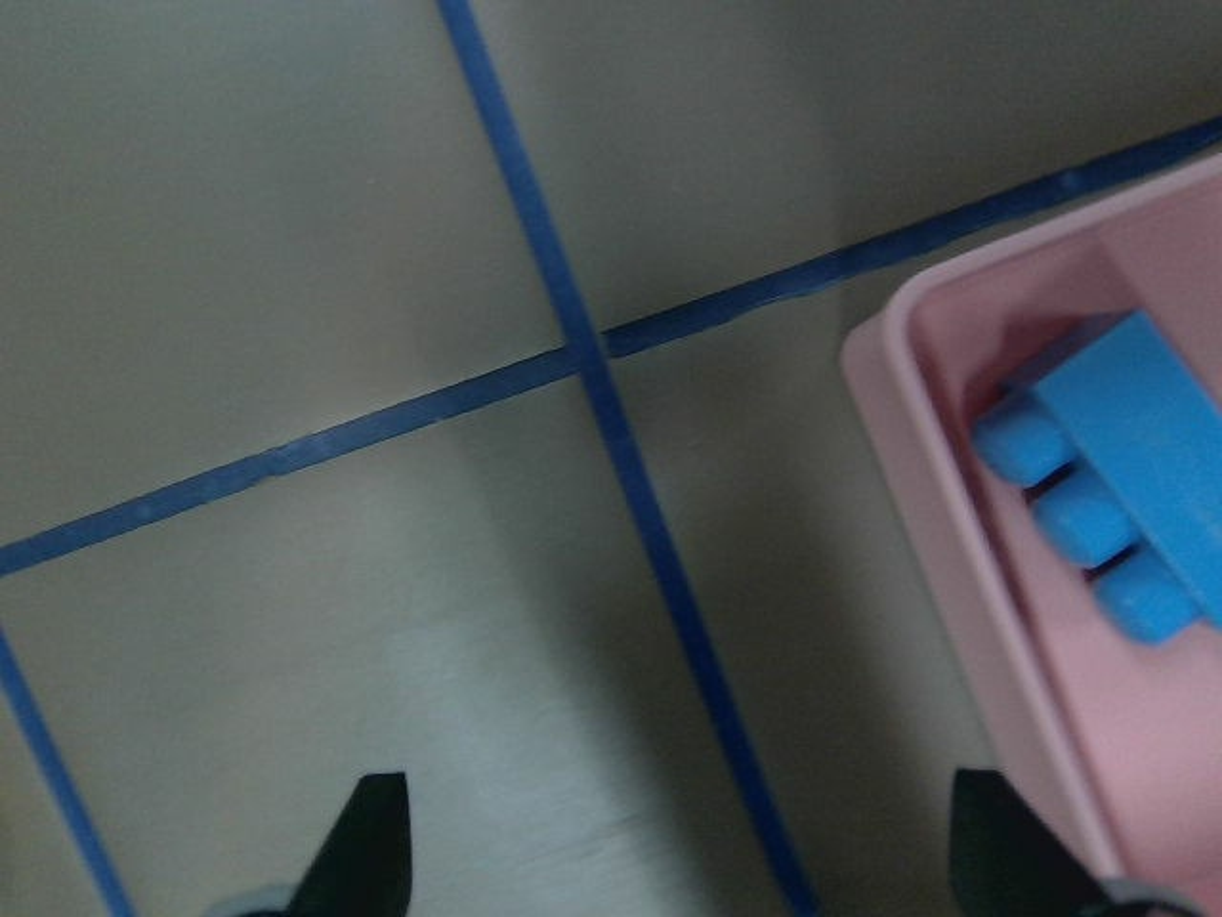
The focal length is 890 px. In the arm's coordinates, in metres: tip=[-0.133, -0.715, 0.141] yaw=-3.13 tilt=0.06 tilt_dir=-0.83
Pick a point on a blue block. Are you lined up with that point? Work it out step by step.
Blue block: pixel (1104, 415)
Going straight down, the gripper lands at: (672, 599)
Error right in the image ≈ 0.126 m
Error up in the image ≈ 0.063 m
Image right, in the arm's axes = (cos(yaw), sin(yaw)) = (cos(-3.13), sin(-3.13)) = (-1.000, -0.012)
Image up, in the arm's axes = (-sin(yaw), cos(yaw)) = (0.012, -1.000)
Move = error right · image right + error up · image up = 0.126 · (-1.000, -0.012) + 0.063 · (0.012, -1.000) = (-0.125, -0.065) m
Target = tip + move = (-0.133, -0.715) + (-0.125, -0.065) = (-0.258, -0.780) m
Length of the move = √((-0.125)² + (-0.065)²) = 0.141 m
Lined up (within 0.02 m)? 0.141 ≥ 0.02, so no
